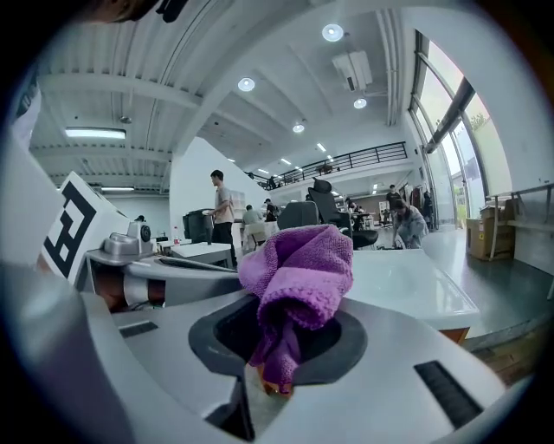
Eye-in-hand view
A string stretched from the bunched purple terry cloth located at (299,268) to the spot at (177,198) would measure 3.49m.
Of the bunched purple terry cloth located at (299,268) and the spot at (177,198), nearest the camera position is the bunched purple terry cloth located at (299,268).
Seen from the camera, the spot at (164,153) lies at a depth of 2.48m.
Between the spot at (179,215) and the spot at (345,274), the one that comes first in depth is the spot at (345,274).
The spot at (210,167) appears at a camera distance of 3.49m.
